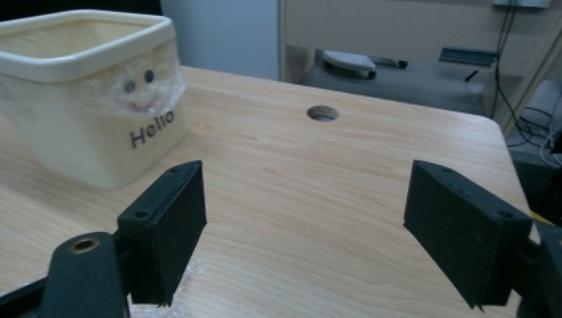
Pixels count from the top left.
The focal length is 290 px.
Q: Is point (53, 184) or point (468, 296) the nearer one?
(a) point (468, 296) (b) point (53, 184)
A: a
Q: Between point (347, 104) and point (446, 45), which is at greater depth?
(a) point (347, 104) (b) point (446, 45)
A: b
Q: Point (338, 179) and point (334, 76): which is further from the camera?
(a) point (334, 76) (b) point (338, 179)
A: a
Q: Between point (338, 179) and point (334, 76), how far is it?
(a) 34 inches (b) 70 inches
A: b
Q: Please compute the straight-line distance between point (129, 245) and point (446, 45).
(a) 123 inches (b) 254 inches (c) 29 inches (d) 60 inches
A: d
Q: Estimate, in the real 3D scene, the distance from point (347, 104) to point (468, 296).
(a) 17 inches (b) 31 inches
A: a
